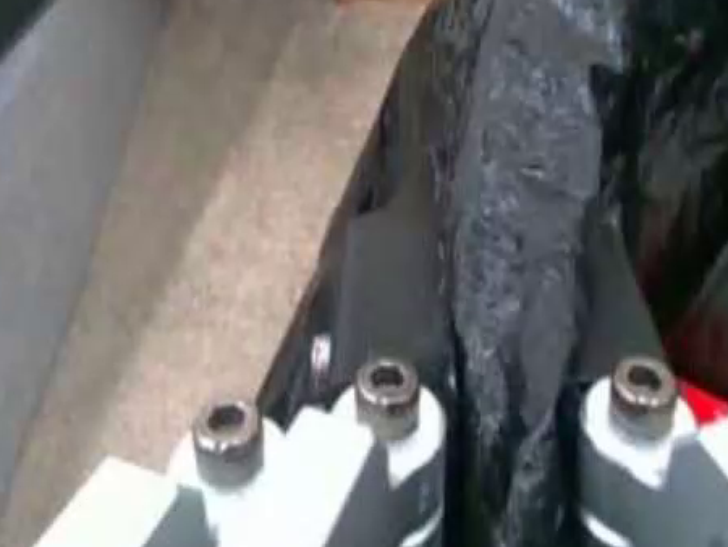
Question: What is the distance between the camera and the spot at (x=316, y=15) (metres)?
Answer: I'd estimate 0.858 metres.

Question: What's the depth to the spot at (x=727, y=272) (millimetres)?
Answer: The camera is 207 millimetres from the spot at (x=727, y=272).

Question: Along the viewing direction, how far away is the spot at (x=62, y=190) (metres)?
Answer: I'd say 0.600 metres.

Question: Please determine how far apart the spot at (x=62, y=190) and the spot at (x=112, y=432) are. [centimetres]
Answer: About 14.4 centimetres apart.

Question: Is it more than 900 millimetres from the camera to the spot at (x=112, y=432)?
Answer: no

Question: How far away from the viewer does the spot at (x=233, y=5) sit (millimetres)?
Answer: Its depth is about 887 millimetres.

